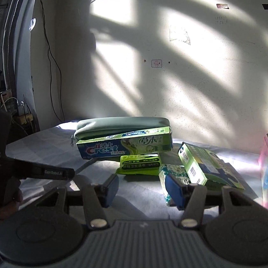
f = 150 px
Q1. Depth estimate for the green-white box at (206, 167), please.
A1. Roughly 195 mm.

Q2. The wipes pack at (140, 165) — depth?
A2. Roughly 264 mm.

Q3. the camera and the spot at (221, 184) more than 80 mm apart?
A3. Yes.

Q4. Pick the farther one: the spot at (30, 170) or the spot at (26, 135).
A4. The spot at (26, 135).

